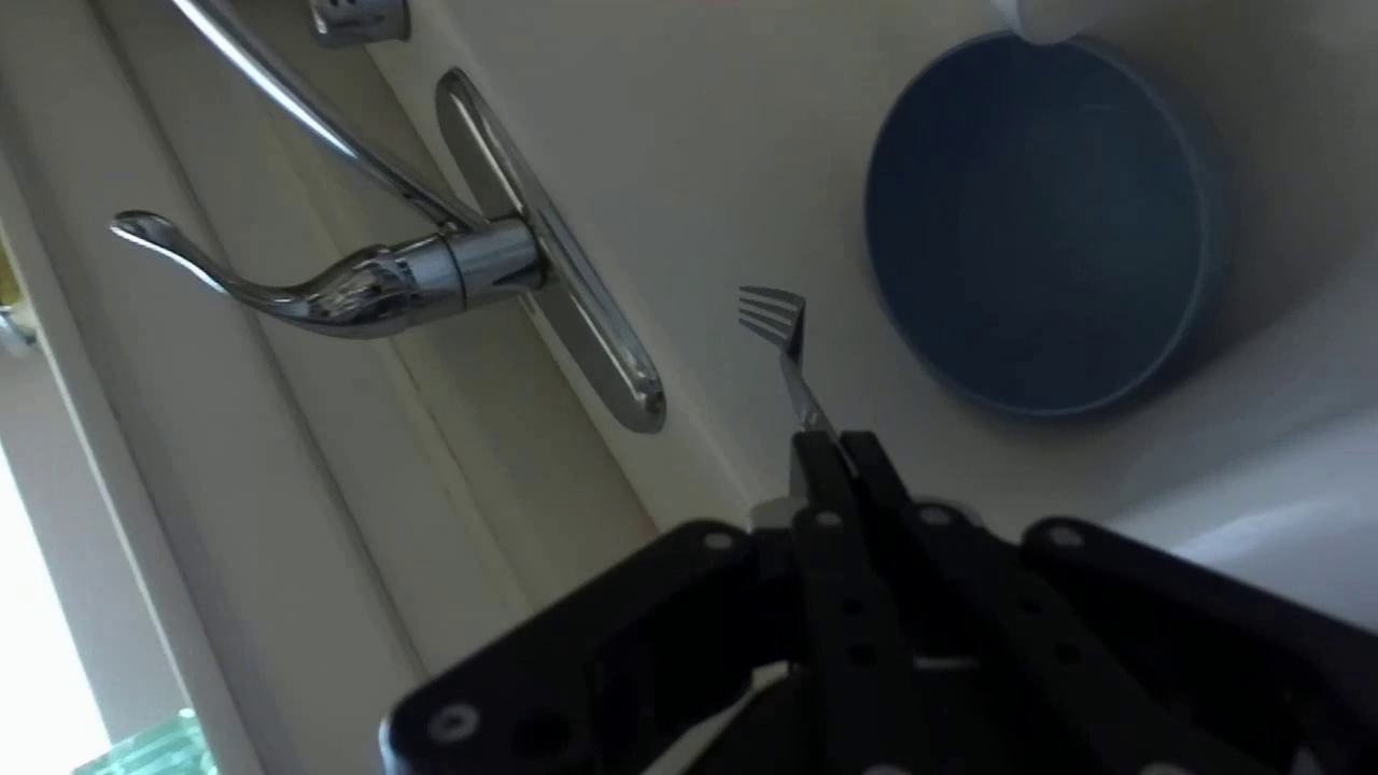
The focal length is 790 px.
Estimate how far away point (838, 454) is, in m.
0.156
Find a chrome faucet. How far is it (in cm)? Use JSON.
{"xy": [500, 254], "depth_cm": 43.1}
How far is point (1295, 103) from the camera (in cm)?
29.4
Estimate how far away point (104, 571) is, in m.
0.509
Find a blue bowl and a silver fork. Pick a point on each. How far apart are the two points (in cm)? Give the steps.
Blue bowl: at (1050, 208), depth ≈ 37.6 cm
Silver fork: at (772, 308), depth ≈ 20.5 cm
Gap across the image ≈ 16.3 cm
Depth gap = 37.6 - 20.5 = 17.1 cm
Distance = sqrt(gap across the image^2 + depth gap^2) = sqrt(16.3^2 + 17.1^2) = 23.6 cm
